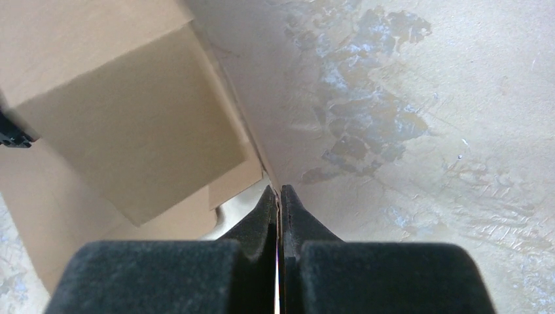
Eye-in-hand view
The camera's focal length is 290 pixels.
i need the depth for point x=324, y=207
10.1 in.
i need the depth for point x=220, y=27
11.0 in.
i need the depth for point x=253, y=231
3.4 in.
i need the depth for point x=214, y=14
11.0 in.
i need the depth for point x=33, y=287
13.1 in.
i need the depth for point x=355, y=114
9.9 in.
